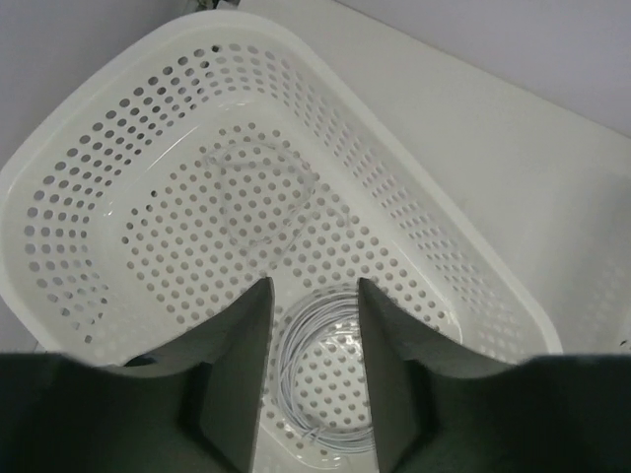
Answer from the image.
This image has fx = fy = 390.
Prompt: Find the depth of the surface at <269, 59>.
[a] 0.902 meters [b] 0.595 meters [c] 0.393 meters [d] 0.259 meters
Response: d

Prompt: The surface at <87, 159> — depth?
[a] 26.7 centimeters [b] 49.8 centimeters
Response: a

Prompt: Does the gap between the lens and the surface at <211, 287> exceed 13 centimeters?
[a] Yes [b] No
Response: a

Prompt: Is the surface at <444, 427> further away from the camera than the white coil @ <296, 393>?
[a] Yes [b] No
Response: b

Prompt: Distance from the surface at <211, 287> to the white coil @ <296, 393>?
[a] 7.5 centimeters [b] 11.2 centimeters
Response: b

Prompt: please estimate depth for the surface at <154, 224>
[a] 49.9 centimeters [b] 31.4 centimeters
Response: b

